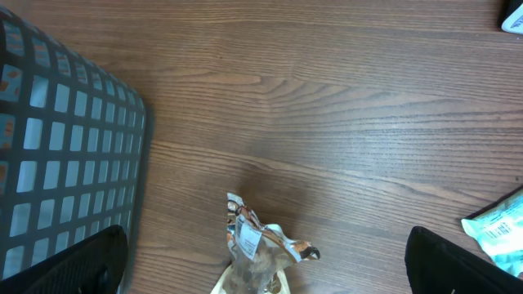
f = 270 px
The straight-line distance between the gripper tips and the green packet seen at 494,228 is 0.385 metres.
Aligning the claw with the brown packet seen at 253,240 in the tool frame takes 0.010 metres left and 0.152 metres down.
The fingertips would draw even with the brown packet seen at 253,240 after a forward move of 0.151 metres.
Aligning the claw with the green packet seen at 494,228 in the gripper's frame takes 0.295 metres right and 0.166 metres down.
